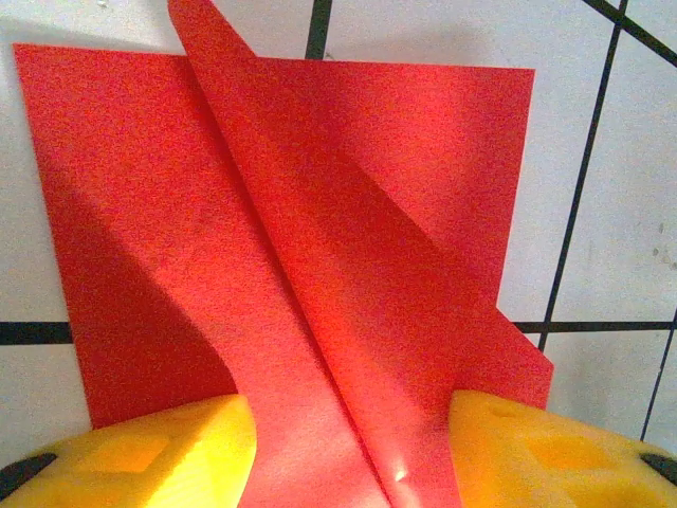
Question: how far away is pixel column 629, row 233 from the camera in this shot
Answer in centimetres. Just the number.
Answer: 15.7

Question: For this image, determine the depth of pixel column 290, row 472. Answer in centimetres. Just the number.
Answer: 9.7

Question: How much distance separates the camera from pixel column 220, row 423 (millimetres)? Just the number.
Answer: 77

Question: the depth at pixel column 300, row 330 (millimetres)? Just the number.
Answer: 91

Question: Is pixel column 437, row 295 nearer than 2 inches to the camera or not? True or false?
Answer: false

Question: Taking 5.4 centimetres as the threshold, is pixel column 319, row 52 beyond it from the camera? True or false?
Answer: true

